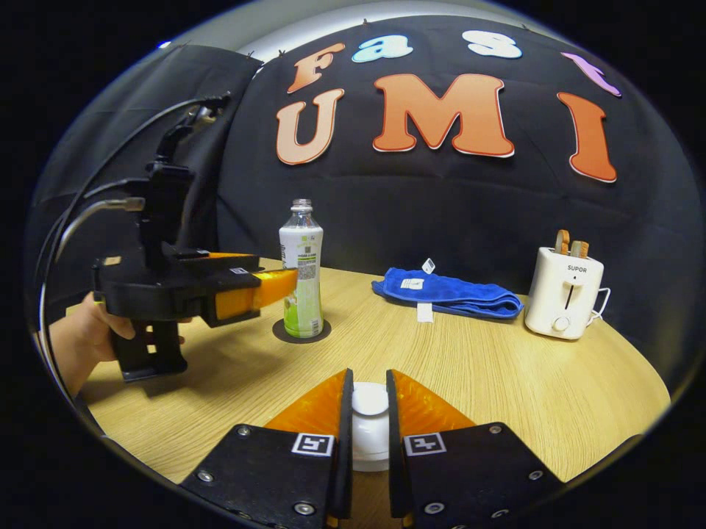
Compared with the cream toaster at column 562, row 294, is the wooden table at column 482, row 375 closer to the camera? Yes
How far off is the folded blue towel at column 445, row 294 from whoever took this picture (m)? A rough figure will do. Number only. 0.47
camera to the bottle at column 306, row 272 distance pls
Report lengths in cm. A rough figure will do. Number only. 30
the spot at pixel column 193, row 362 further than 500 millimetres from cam No
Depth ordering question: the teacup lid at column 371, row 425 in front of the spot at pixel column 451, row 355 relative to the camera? Yes
